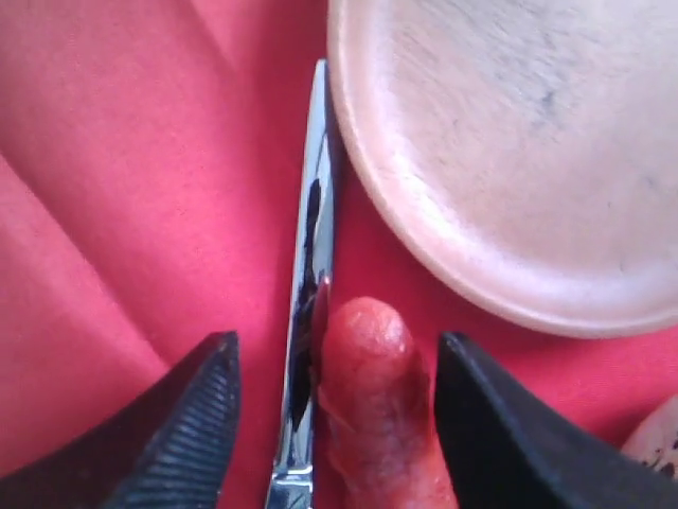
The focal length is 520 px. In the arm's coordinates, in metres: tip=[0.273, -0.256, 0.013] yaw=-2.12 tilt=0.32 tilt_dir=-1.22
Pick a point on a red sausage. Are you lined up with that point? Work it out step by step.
Red sausage: pixel (373, 391)
Where the gripper would land: (344, 370)
Offset right in the image ~ 0.006 m
Offset up in the image ~ -0.004 m
Image right, in the arm's axes = (cos(yaw), sin(yaw)) = (cos(-2.12), sin(-2.12)) = (-0.522, -0.853)
Image up, in the arm's axes = (-sin(yaw), cos(yaw)) = (0.853, -0.522)
Move = offset right * image right + offset up * image up = 0.006 * (-0.522, -0.853) + (-0.004) * (0.853, -0.522) = (-0.007, -0.003) m
Target = tip + move = (0.273, -0.256) + (-0.007, -0.003) = (0.266, -0.259) m
Length of the move = sqrt((-0.007)**2 + (-0.003)**2) = 0.008 m
Lined up (within 0.02 m)? 0.008 < 0.02, so yes
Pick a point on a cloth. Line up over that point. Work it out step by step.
Cloth: pixel (154, 113)
Where the gripper would land: (344, 370)
Offset right in the image ~ -0.043 m
Offset up in the image ~ 0.059 m
Image right, in the arm's axes = (cos(yaw), sin(yaw)) = (cos(-2.12), sin(-2.12)) = (-0.522, -0.853)
Image up, in the arm's axes = (-sin(yaw), cos(yaw)) = (0.853, -0.522)
Move = offset right * image right + offset up * image up = -0.043 * (-0.522, -0.853) + 0.059 * (0.853, -0.522) = (0.073, 0.006) m
Target = tip + move = (0.273, -0.256) + (0.073, 0.006) = (0.346, -0.250) m
Length of the move = sqrt(0.073**2 + 0.006**2) = 0.073 m
Lined up before the move (within 0.02 m)? 0.073 >= 0.02, so no
